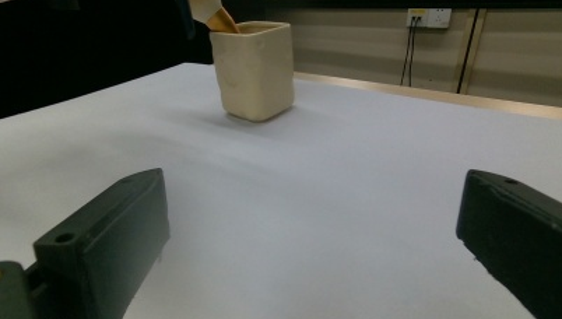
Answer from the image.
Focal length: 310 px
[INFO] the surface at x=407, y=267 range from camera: 7.6 inches
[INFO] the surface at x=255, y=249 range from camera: 8.5 inches
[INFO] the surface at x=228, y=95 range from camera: 15.5 inches
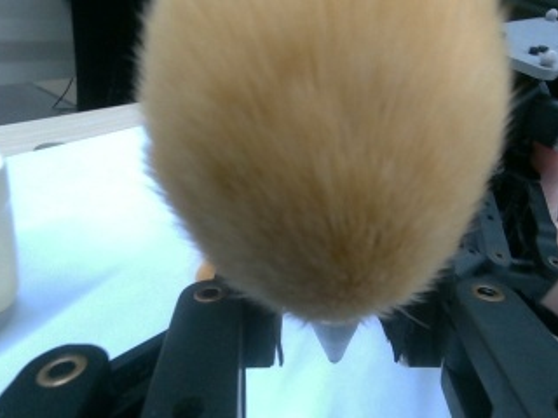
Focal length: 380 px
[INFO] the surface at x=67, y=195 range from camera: 14.4 inches
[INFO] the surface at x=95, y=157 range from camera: 17.0 inches
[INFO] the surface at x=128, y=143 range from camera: 18.9 inches
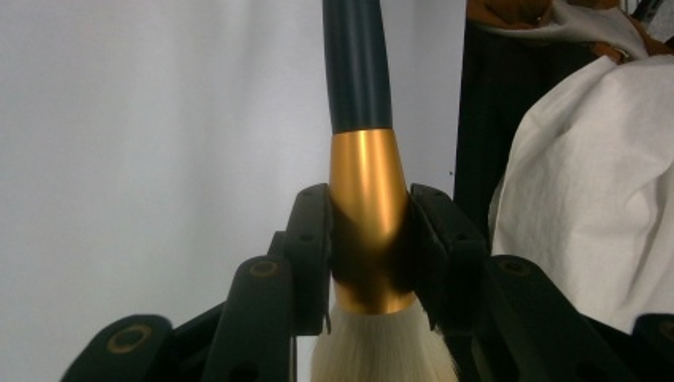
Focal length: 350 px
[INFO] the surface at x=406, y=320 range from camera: 3.1 inches
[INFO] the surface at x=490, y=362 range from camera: 2.4 inches
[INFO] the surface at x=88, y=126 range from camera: 6.8 inches
